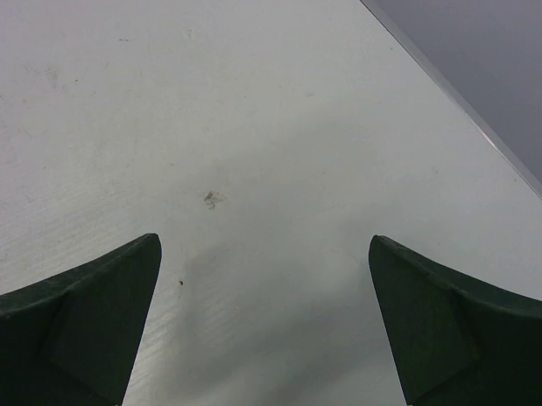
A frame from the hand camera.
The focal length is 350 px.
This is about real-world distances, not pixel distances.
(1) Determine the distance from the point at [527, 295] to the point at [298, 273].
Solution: Approx. 13.5 cm.
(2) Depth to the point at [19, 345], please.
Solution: Approx. 6.5 cm.
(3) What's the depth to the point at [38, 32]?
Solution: Approx. 24.7 cm.
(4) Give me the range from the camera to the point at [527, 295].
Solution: Approx. 19.8 cm.
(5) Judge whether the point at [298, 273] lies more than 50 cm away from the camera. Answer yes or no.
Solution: No.
